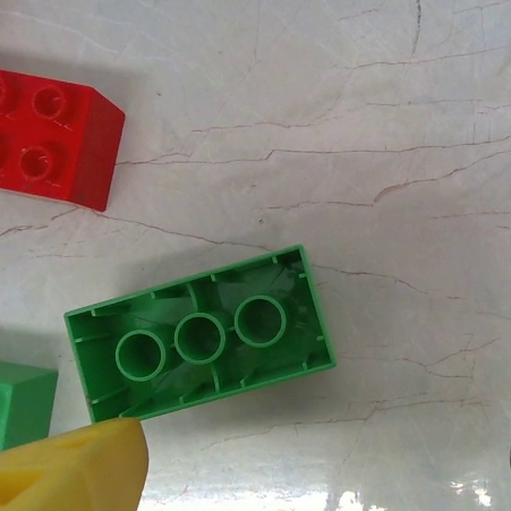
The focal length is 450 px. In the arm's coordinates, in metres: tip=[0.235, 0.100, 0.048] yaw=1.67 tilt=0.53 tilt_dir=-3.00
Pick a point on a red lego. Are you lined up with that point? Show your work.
Red lego: pixel (40, 136)
Spot straight below the gripper: (331, 402)
Gap right in the image ~ -0.076 m
Gap up in the image ~ 0.074 m
Image right, in the arm's axes = (cos(yaw), sin(yaw)) = (cos(1.67), sin(1.67)) = (-0.099, 0.995)
Image up, in the arm's axes = (-sin(yaw), cos(yaw)) = (-0.995, -0.099)
Move = gap right * image right + gap up * image up = -0.076 * (-0.099, 0.995) + 0.074 * (-0.995, -0.099) = (-0.066, -0.083) m
New position = tip + move = (0.235, 0.100) + (-0.066, -0.083) = (0.169, 0.017) m
Distance to move = sqrt((-0.066)**2 + (-0.083)**2) = 0.106 m
Lined up (within 0.02 m)? 0.106 >= 0.02, so no
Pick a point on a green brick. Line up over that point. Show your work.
Green brick: pixel (233, 329)
Spot straight below the gripper: (331, 402)
Gap right in the image ~ -0.025 m
Gap up in the image ~ 0.023 m
Image right, in the arm's axes = (cos(yaw), sin(yaw)) = (cos(1.67), sin(1.67)) = (-0.099, 0.995)
Image up, in the arm's axes = (-sin(yaw), cos(yaw)) = (-0.995, -0.099)
Move = gap right * image right + gap up * image up = -0.025 * (-0.099, 0.995) + 0.023 * (-0.995, -0.099) = (-0.020, -0.027) m
New position = tip + move = (0.235, 0.100) + (-0.020, -0.027) = (0.215, 0.073) m
Distance to move = sqrt((-0.020)**2 + (-0.027)**2) = 0.034 m
Lined up already (within 0.02 m)? 0.034 >= 0.02, so no
